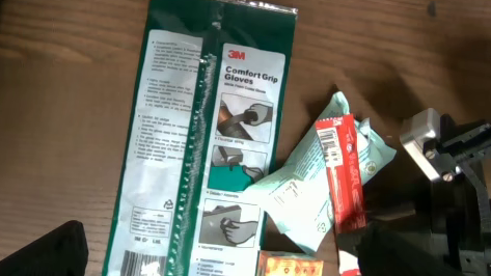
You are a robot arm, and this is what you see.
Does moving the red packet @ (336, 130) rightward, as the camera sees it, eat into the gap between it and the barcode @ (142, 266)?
no
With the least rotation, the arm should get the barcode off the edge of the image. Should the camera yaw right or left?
right
